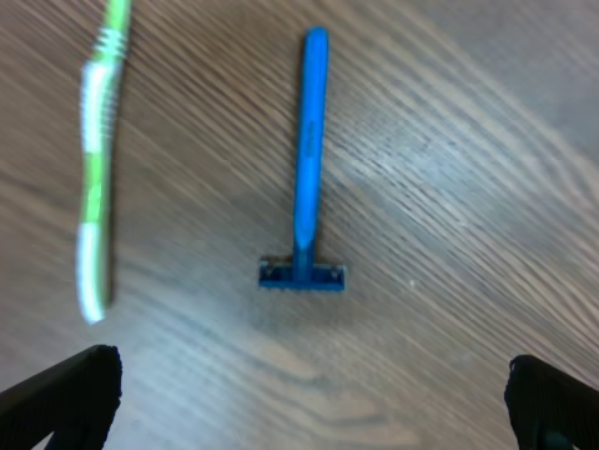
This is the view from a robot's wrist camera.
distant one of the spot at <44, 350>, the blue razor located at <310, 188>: spot at <44, 350>
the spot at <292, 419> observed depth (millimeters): 212
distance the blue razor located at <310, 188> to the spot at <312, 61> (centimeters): 5
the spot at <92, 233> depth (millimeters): 188
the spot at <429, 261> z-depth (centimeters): 19
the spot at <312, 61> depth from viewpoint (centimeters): 16
